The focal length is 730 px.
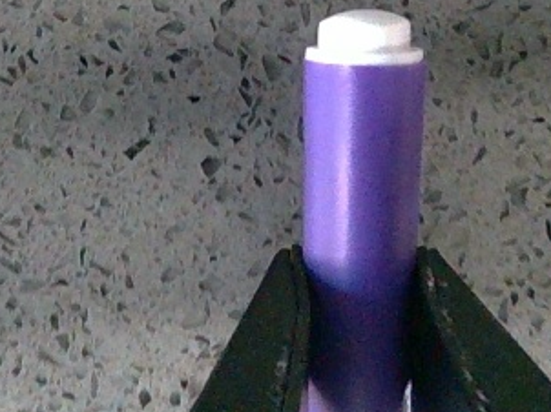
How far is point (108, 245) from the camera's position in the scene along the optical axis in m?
0.111

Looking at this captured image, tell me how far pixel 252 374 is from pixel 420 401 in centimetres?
2.8

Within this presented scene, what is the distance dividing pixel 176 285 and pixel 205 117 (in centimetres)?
2.6

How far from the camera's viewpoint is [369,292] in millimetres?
91

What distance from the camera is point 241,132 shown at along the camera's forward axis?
10.7 cm

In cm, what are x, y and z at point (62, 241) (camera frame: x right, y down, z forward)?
(-3.2, 0.5, 11.1)

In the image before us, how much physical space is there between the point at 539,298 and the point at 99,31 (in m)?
0.079

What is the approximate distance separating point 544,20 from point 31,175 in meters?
0.080

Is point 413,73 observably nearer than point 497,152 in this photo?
Yes

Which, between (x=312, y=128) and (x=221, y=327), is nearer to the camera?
(x=312, y=128)

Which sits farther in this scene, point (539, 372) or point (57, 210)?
point (57, 210)

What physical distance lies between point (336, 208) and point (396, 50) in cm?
2.1

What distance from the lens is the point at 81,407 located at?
11.6 centimetres

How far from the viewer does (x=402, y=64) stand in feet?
0.283

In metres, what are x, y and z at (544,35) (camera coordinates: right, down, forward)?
(0.041, -0.026, 0.107)

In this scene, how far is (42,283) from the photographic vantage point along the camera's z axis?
112 mm

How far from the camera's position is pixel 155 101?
0.106 m

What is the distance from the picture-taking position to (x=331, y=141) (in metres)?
0.088

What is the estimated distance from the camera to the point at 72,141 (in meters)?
0.107

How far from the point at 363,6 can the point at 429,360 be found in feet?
0.163

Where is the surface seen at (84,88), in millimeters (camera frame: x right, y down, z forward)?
(-28, -17, 106)
